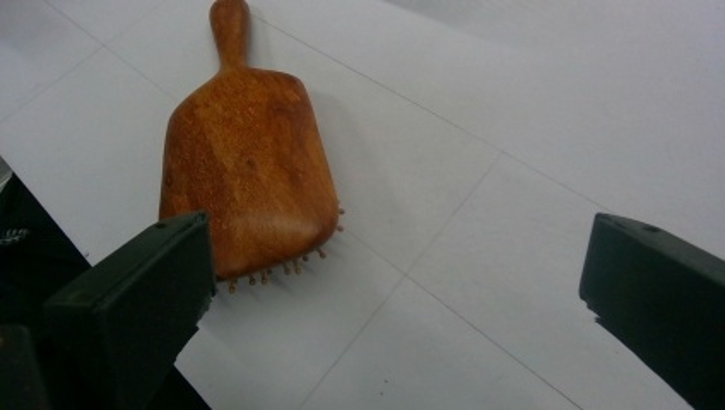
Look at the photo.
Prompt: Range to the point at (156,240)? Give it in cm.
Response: 7.5 cm

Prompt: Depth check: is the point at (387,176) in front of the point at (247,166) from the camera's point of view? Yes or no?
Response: no

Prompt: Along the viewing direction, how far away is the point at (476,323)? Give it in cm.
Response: 18.0 cm

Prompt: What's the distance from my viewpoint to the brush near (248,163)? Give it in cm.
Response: 17.2 cm

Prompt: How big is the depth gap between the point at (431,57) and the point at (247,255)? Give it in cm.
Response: 10.1 cm

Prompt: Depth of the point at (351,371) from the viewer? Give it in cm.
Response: 17.8 cm

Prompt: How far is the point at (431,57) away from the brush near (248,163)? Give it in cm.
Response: 15.3 cm

